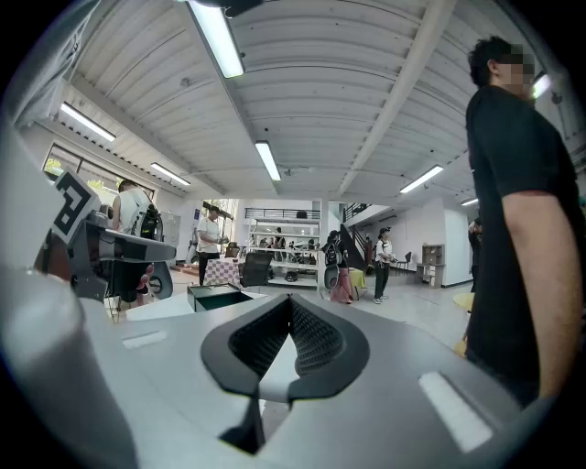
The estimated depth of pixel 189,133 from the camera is 190 centimetres.
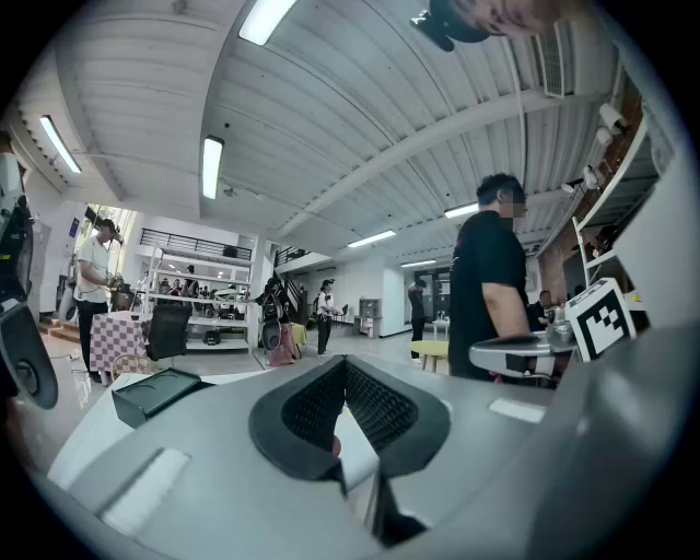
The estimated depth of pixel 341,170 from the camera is 214 centimetres.
